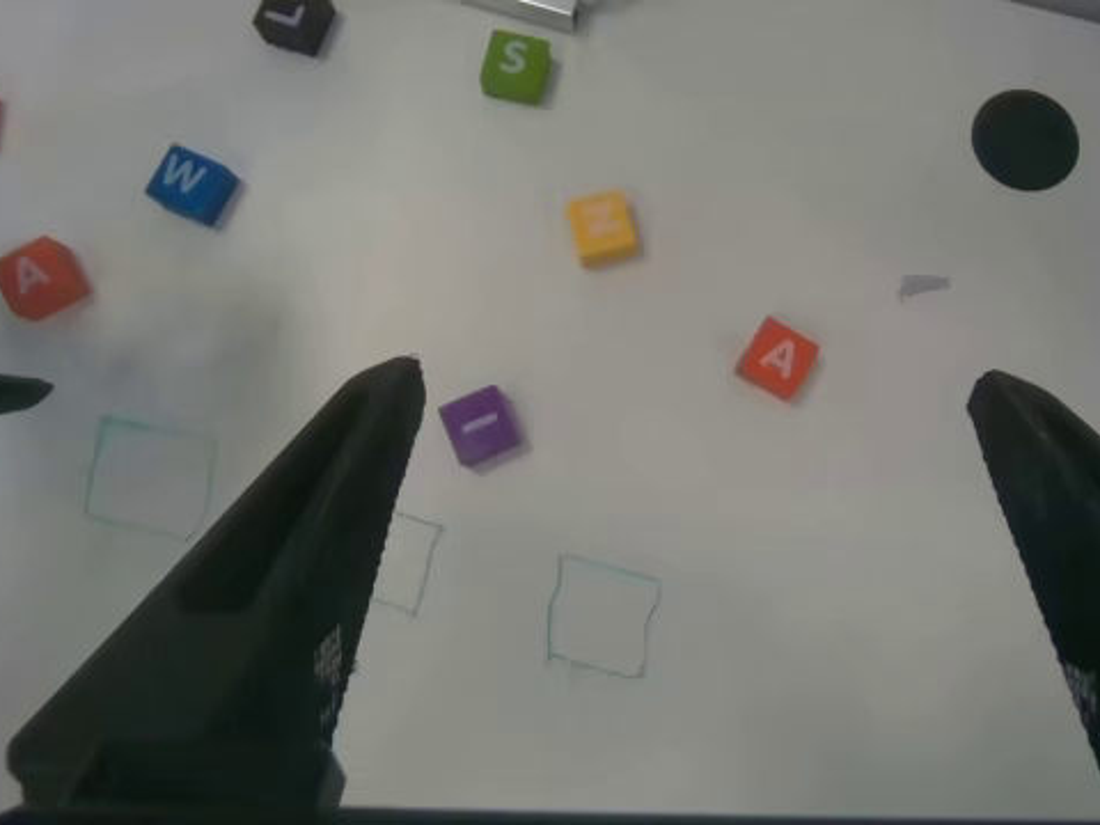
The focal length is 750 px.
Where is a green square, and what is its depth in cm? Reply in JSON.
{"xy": [519, 56], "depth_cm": 37.9}
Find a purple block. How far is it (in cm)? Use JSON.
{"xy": [484, 434], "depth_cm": 35.1}
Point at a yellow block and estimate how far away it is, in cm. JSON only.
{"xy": [606, 237], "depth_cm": 36.7}
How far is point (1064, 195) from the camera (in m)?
0.40
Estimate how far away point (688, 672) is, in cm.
35.3
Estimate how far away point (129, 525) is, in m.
0.35
